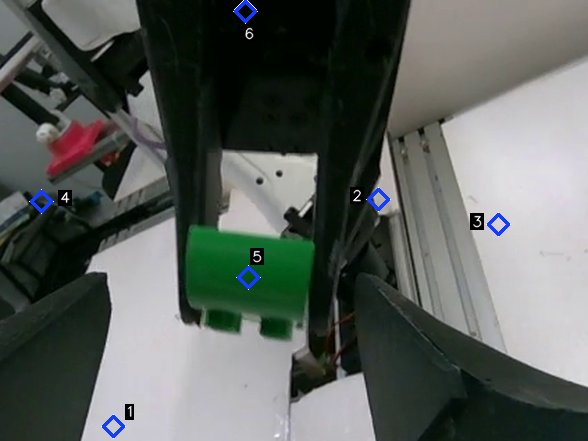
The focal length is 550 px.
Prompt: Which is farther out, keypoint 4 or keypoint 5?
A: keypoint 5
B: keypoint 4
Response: B

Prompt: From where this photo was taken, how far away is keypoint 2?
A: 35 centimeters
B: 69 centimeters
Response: B

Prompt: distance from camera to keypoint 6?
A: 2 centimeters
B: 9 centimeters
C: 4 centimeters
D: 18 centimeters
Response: D

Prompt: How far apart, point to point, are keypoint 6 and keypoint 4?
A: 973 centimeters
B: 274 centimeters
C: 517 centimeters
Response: B

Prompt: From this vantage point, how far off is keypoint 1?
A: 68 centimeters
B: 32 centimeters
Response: A

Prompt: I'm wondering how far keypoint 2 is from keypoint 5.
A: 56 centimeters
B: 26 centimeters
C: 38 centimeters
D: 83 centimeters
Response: A

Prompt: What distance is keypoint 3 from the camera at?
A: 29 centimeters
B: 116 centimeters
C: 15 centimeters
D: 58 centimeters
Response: D

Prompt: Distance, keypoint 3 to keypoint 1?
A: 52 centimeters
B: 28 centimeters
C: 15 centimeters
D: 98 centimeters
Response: A

